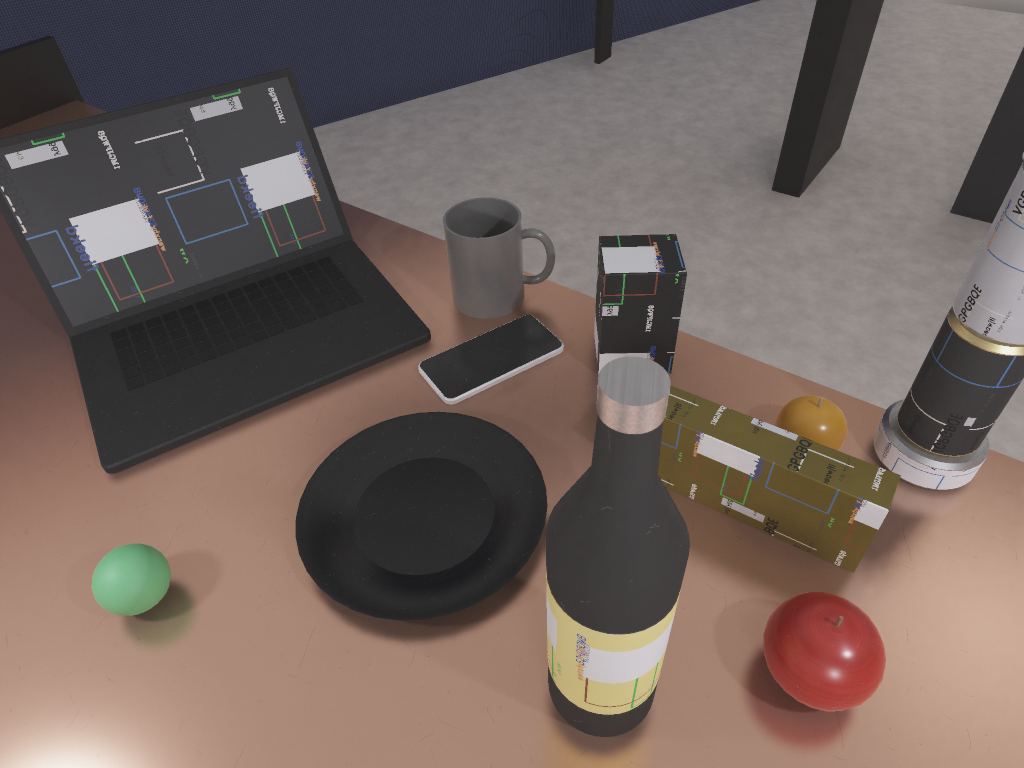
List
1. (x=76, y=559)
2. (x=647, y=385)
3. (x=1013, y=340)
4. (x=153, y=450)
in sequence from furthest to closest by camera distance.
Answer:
(x=153, y=450), (x=76, y=559), (x=1013, y=340), (x=647, y=385)

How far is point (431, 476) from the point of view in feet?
2.09

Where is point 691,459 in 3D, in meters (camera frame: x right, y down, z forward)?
(0.149, 0.063, 0.581)

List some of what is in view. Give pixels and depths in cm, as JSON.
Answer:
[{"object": "can", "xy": [960, 390], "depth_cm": 54.2}, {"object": "bottle", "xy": [615, 561], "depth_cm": 33.9}]

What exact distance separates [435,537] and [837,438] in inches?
13.96

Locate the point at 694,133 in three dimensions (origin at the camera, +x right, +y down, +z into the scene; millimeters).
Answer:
(757, -1039, 2909)

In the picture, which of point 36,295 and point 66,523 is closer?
point 66,523

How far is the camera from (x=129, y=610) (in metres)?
0.53

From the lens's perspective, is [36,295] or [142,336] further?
[36,295]

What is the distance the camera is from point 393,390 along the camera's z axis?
726 millimetres

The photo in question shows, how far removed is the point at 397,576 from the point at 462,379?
0.23 meters

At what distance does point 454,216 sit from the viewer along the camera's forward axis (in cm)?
78.5

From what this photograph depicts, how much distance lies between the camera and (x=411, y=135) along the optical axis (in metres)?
3.01

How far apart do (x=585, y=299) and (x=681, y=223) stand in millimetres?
1741

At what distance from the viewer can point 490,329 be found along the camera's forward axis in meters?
0.79

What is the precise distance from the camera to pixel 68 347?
0.80m

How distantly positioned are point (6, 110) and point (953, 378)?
149.5 cm

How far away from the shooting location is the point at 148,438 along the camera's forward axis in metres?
0.68
